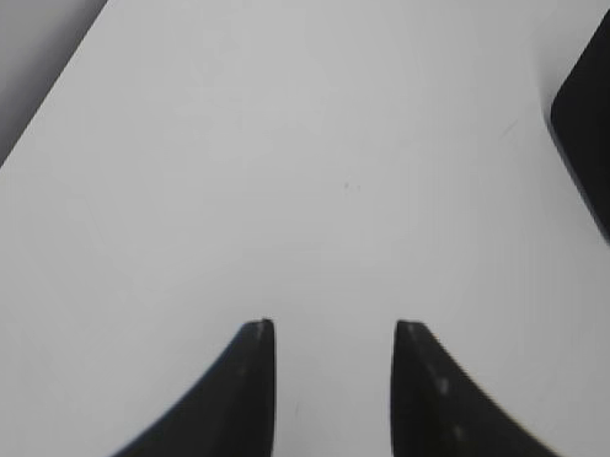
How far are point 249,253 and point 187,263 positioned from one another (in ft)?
0.142

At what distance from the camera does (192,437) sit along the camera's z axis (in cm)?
7.9

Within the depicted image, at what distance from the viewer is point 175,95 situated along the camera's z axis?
54.5 cm

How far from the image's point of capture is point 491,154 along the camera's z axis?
501 mm

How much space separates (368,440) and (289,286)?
114 mm

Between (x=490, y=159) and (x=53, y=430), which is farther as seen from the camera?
(x=490, y=159)

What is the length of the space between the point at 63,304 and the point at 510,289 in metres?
0.301

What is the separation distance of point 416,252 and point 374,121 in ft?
0.475

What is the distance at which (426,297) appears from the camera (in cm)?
41.2

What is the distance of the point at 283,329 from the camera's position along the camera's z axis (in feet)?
1.299

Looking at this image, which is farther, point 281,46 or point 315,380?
point 281,46

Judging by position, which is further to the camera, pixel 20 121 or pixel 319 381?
pixel 20 121

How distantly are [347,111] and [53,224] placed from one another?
0.258 m

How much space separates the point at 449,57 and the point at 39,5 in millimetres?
386

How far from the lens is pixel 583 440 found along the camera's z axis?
35.1 centimetres

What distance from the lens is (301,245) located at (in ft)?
1.443

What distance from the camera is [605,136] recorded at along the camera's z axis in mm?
413

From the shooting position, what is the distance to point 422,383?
0.303 ft

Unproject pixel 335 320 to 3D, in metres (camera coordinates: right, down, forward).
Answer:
(0.020, 0.060, 0.401)

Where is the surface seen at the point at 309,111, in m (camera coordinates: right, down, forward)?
(0.004, -0.105, 0.534)

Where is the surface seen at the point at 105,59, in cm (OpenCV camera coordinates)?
(-19.0, -16.1, 57.8)
